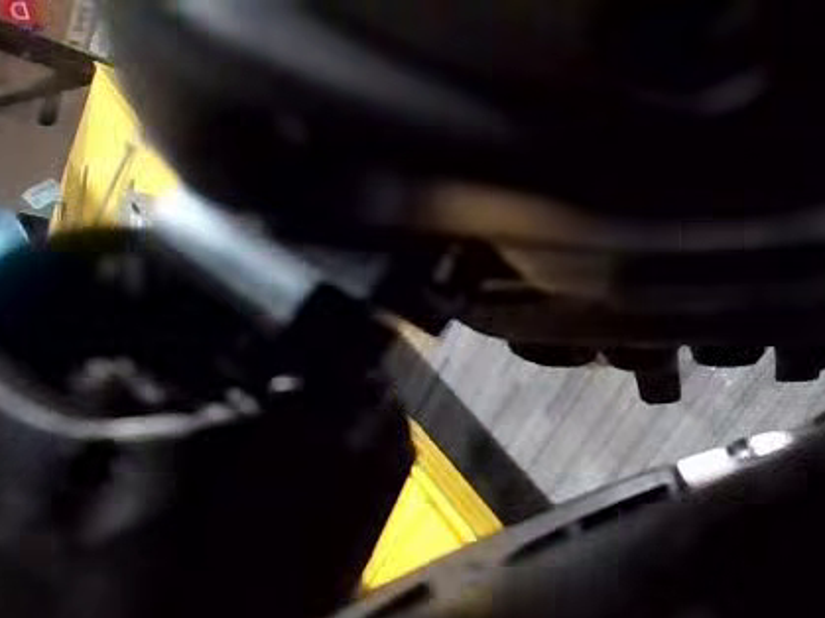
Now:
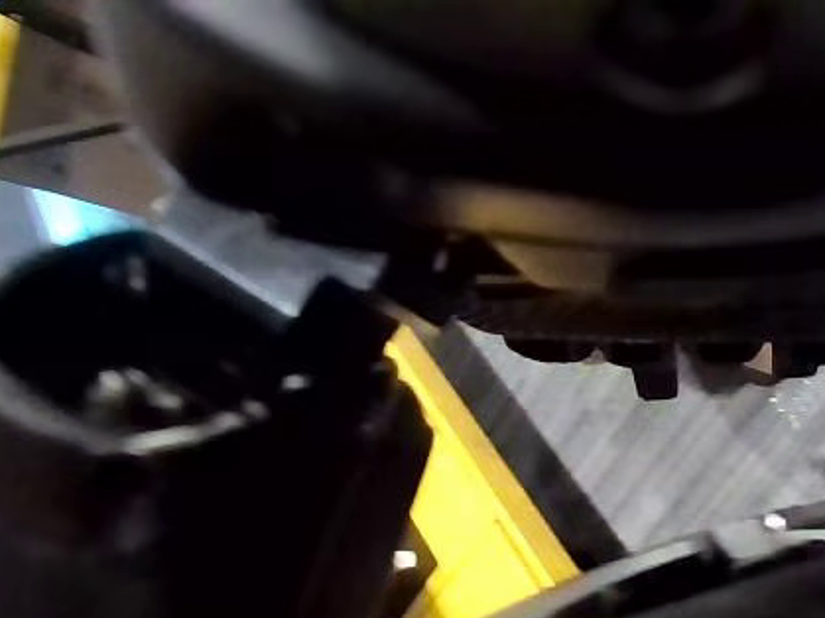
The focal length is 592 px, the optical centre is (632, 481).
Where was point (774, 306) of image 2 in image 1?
on the gripper
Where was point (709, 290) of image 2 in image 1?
on the gripper
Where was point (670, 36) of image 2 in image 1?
on the gripper
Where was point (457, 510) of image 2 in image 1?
hidden
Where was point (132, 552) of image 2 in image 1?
on the gripper
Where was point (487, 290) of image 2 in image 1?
on the gripper
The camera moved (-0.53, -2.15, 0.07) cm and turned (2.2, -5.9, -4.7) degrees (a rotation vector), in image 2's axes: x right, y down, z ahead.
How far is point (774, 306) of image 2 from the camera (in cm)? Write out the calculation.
Match in image 1: it moves with the camera, so can't triangulate
Depth by eye ≈ 6.8 cm
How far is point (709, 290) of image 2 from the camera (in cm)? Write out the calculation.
Match in image 1: it moves with the camera, so can't triangulate
Depth by eye ≈ 6.5 cm
